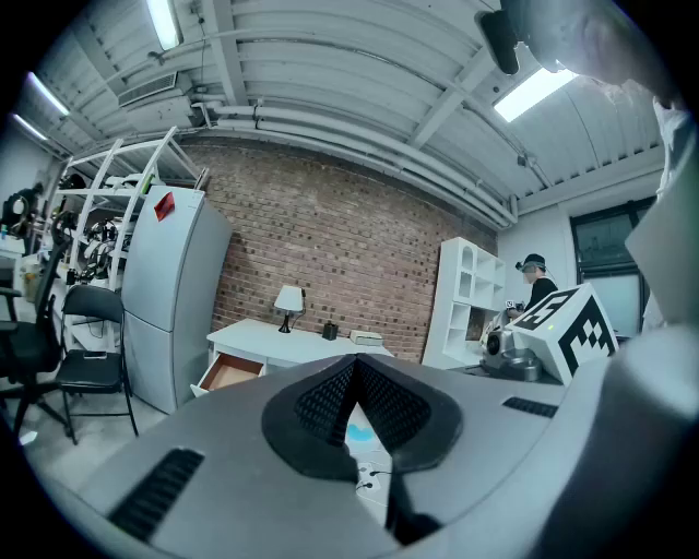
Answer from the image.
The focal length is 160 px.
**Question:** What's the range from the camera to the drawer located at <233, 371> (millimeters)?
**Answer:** 798 mm.

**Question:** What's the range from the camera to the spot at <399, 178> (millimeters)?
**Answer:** 1751 mm.

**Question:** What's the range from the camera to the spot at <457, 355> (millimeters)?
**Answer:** 1358 mm.

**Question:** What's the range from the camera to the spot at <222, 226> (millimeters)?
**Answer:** 1037 mm.

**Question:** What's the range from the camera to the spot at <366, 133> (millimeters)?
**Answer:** 1226 mm.

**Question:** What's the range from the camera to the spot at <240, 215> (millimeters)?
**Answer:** 1303 mm.

